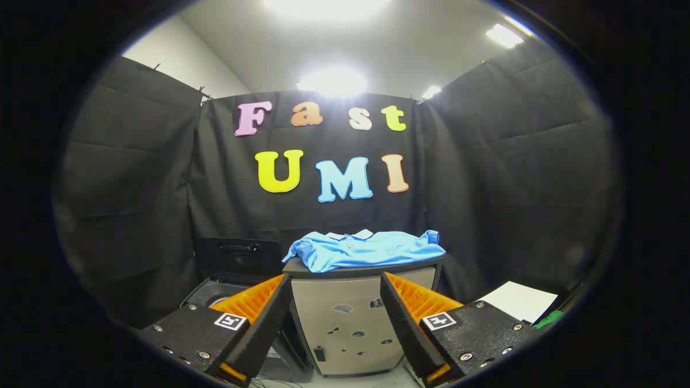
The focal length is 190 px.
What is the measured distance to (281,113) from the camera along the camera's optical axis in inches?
47.39

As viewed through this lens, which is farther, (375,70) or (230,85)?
(375,70)

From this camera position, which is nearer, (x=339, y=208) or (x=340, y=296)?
(x=340, y=296)

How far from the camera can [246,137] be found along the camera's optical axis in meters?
1.121

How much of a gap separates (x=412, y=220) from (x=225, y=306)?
1.269 metres

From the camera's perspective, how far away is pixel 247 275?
0.604m

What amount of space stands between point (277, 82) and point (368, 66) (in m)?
1.422

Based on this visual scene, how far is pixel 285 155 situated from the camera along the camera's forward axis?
1.179 meters

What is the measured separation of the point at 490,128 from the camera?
30.11 inches

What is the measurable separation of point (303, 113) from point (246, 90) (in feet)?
6.714

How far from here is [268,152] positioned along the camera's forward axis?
3.786 feet

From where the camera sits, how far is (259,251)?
0.609 m

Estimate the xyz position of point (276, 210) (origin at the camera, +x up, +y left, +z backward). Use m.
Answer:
(-0.115, 0.427, -1.126)

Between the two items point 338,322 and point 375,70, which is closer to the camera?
point 338,322

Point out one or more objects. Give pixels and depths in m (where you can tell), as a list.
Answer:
- white sheet (519, 300)
- grey cabinet (353, 317): 0.376 m
- washing machine (212, 291): 0.508 m
- light blue shirt (364, 248): 0.457 m

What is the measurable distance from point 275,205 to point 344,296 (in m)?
0.897

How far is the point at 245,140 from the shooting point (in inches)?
44.01

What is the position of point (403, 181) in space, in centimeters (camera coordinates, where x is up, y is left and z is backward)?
(9.6, -39.5, -124.6)
